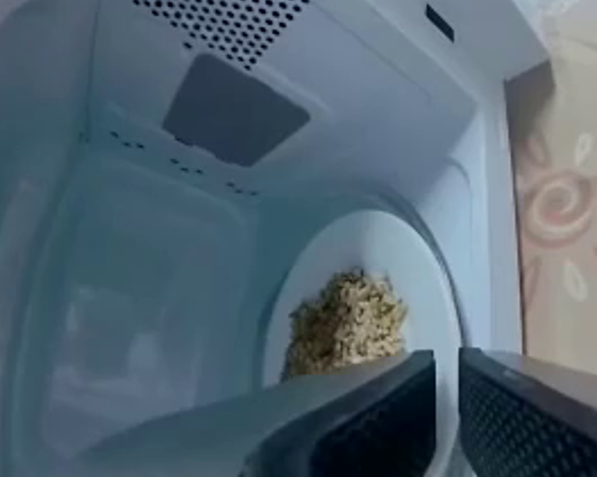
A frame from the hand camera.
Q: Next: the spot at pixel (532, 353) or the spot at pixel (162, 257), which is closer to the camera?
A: spot at pixel (532, 353)
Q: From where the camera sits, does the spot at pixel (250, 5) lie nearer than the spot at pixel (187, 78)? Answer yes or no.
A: Yes.
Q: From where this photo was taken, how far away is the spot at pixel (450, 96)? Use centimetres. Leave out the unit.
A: 14.3
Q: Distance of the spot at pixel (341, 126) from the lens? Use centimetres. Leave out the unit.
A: 19.1
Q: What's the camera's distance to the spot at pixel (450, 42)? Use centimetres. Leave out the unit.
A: 13.9
